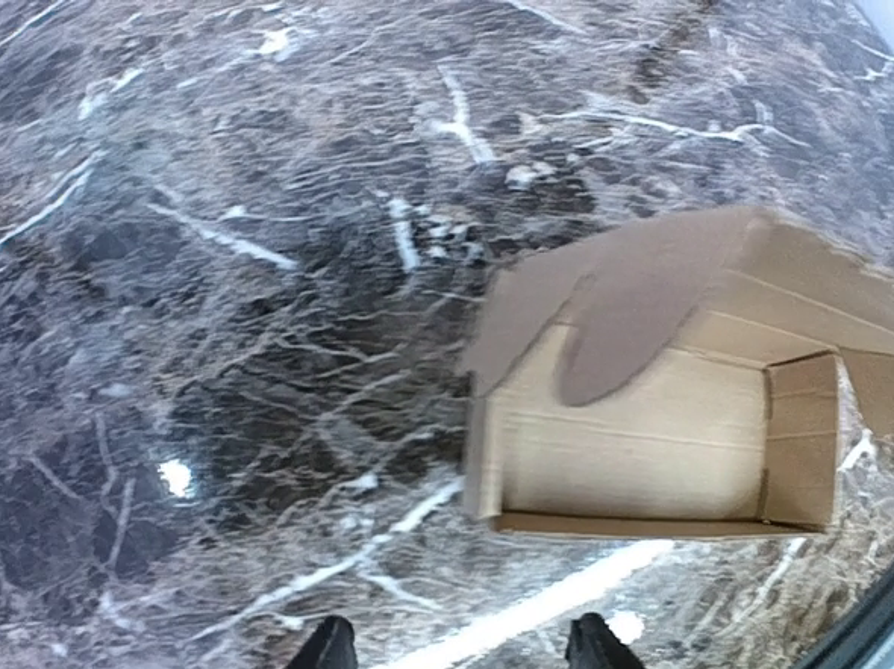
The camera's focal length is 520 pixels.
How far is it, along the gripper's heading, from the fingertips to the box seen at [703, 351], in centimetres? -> 17.0
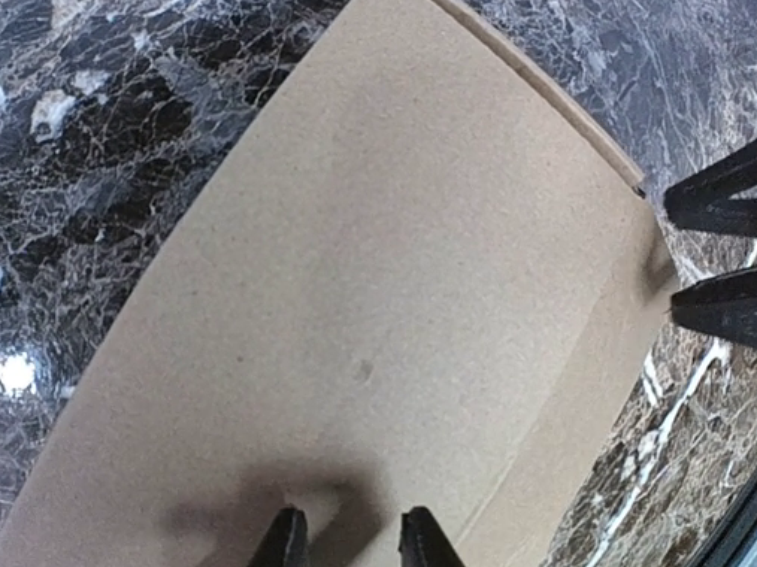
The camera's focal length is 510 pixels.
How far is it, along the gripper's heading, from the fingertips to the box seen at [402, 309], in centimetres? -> 2.6
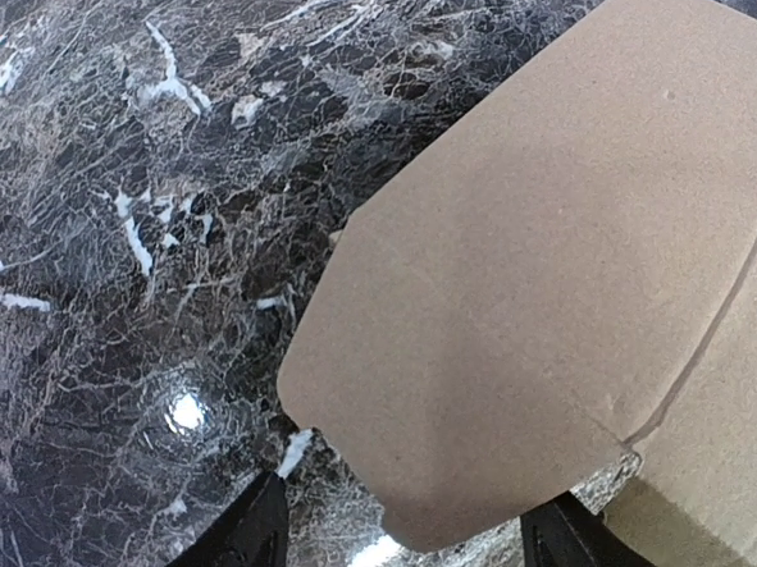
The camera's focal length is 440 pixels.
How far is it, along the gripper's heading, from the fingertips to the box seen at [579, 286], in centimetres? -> 2.3
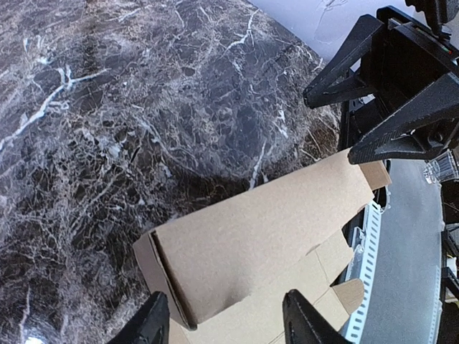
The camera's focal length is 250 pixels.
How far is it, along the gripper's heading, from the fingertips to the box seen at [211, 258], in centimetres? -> 2.3
